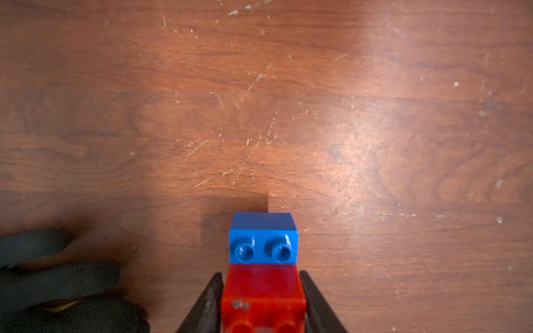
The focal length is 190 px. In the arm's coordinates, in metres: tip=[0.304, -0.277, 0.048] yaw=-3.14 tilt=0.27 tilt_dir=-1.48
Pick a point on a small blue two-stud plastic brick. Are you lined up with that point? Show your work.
Small blue two-stud plastic brick: at (263, 234)
Where the gripper would land: (262, 275)
Offset right in the image ≈ 0.001 m
Offset up in the image ≈ 0.025 m
Image right, in the arm's axes = (cos(yaw), sin(yaw)) = (cos(-3.14), sin(-3.14)) = (-1.000, -0.002)
Image up, in the arm's axes = (-sin(yaw), cos(yaw)) = (0.002, -1.000)
Move = offset right * image right + offset up * image up = 0.001 * (-1.000, -0.002) + 0.025 * (0.002, -1.000) = (-0.001, -0.025) m
Goal = tip + move = (0.304, -0.277) + (-0.001, -0.025) = (0.303, -0.302) m
Length of the move = sqrt((-0.001)^2 + (-0.025)^2) = 0.025 m
Lined up (within 0.02 m)? 0.025 >= 0.02, so no
